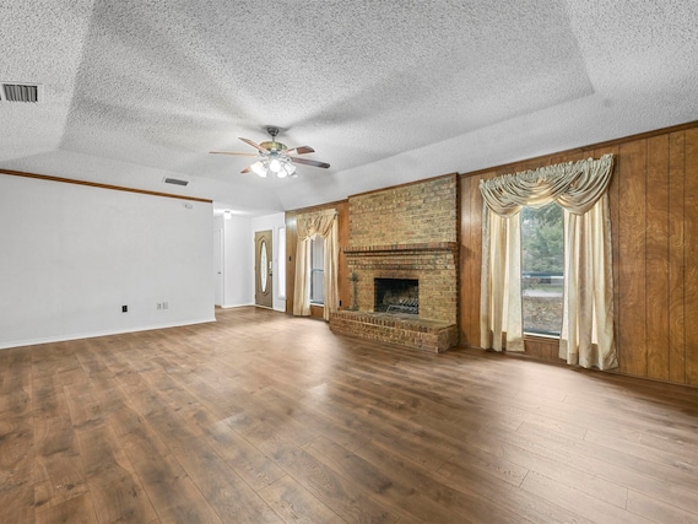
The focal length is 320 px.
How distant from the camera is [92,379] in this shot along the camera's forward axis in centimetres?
330

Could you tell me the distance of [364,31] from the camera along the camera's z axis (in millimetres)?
2103

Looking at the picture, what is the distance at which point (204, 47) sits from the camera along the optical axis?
7.38 ft

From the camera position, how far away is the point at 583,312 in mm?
3507

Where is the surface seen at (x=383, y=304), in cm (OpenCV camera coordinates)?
(64, 80, 584)

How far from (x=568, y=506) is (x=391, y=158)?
4.23 m

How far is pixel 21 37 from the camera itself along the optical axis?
193 centimetres

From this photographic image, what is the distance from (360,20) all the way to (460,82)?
114 centimetres

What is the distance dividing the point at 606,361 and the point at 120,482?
4.33m

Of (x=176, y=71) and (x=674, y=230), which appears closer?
(x=176, y=71)

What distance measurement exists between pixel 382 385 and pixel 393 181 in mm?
3437

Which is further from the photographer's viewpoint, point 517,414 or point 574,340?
point 574,340

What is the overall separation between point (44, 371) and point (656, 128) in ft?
22.8

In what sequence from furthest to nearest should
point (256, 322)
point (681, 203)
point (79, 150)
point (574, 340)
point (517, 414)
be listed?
point (256, 322)
point (79, 150)
point (574, 340)
point (681, 203)
point (517, 414)

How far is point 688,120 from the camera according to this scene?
2.96 meters

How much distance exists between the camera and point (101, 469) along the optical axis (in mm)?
1863

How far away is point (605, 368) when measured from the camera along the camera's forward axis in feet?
11.1

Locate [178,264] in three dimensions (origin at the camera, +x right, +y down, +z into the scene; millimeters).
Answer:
(-3332, 51, 6235)

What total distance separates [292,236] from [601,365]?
19.9 ft

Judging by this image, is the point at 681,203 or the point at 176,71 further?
the point at 681,203

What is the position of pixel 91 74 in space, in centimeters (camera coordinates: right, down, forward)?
(-208, -152, 259)

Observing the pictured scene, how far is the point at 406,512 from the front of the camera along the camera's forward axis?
151 cm

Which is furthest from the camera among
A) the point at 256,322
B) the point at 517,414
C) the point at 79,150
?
the point at 256,322
